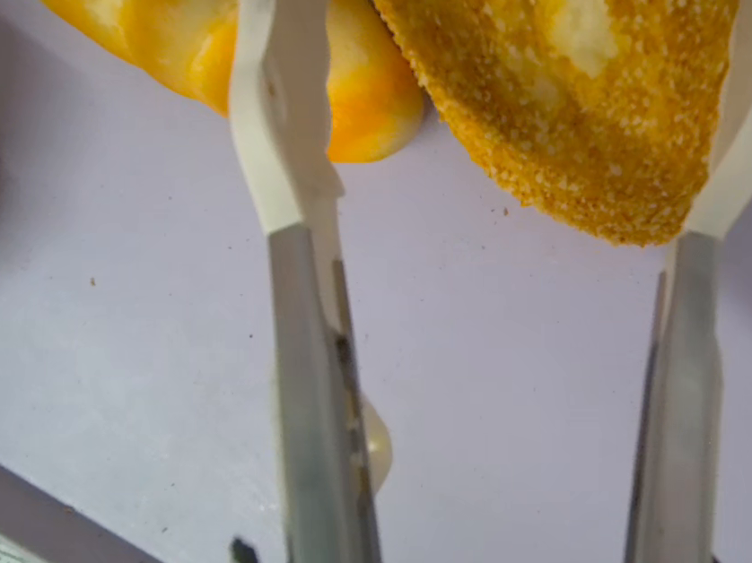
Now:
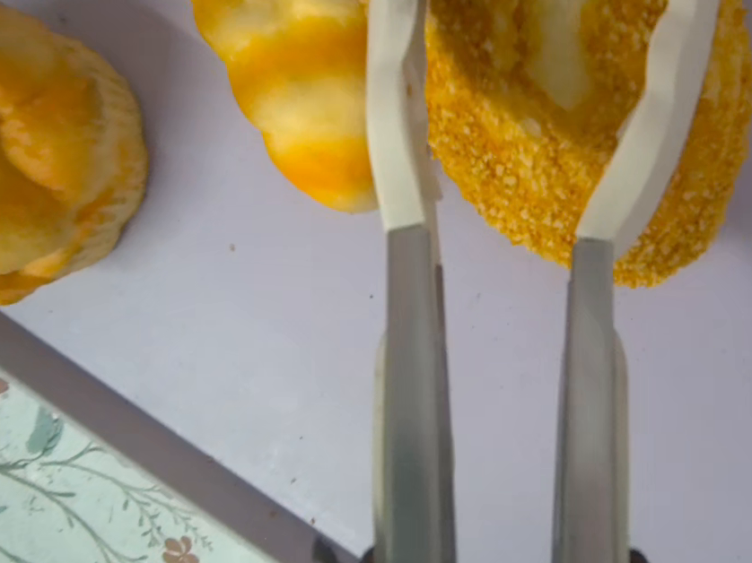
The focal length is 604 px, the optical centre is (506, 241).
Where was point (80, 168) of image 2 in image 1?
out of view
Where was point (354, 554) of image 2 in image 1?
out of view
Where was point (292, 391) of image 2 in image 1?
[164, 435]
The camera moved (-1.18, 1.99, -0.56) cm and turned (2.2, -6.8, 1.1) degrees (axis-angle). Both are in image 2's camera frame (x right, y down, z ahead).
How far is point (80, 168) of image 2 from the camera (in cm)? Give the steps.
Match in image 1: out of view, so can't triangulate
Depth ≈ 18.0 cm
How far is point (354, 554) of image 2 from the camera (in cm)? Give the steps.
Match in image 1: out of view, so can't triangulate
Depth ≈ 21.3 cm
